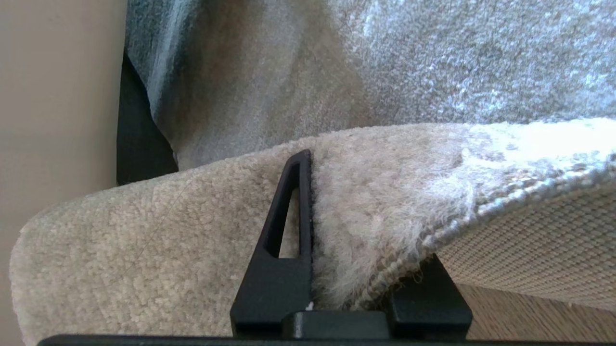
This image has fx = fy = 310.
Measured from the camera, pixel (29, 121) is 23 centimeters away.
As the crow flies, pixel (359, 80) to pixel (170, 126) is 46 centimeters.
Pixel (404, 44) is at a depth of 23 centimeters.
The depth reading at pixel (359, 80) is 27 centimeters.
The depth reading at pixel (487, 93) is 20 centimeters.
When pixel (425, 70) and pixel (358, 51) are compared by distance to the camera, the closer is pixel (425, 70).
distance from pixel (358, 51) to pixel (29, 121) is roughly 27 centimeters
